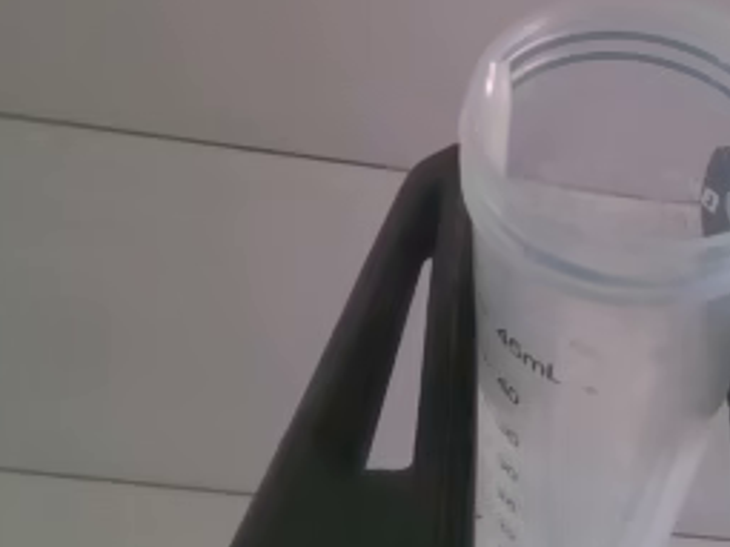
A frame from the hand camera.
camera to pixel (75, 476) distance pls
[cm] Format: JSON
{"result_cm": 100.9}

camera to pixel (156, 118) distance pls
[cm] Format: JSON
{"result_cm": 114.1}

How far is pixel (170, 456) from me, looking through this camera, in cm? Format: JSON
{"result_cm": 101.8}

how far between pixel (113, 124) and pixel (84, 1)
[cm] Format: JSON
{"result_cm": 14.3}

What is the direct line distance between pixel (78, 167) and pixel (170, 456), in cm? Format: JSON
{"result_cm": 35.3}

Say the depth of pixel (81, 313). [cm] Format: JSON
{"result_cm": 106.7}

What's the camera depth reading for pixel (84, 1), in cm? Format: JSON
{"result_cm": 110.6}

